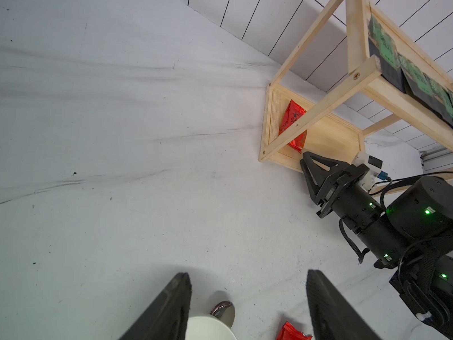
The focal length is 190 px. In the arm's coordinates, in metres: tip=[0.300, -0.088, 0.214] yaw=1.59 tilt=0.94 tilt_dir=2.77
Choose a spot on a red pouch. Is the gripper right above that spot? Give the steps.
Red pouch: at (295, 111)
Spot straight below the gripper: (175, 260)
Offset right in the image ~ 0.199 m
Offset up in the image ~ 0.263 m
Image right, in the arm's axes = (cos(yaw), sin(yaw)) = (cos(1.59), sin(1.59)) = (-0.019, 1.000)
Image up, in the arm's axes = (-sin(yaw), cos(yaw)) = (-1.000, -0.019)
Move = offset right * image right + offset up * image up = 0.199 * (-0.019, 1.000) + 0.263 * (-1.000, -0.019) = (-0.267, 0.194) m
New position = tip + move = (0.300, -0.088) + (-0.267, 0.194) = (0.033, 0.106) m
Distance to move = sqrt((-0.267)**2 + 0.194**2) = 0.330 m
Lined up (within 0.02 m)? 0.330 >= 0.02, so no
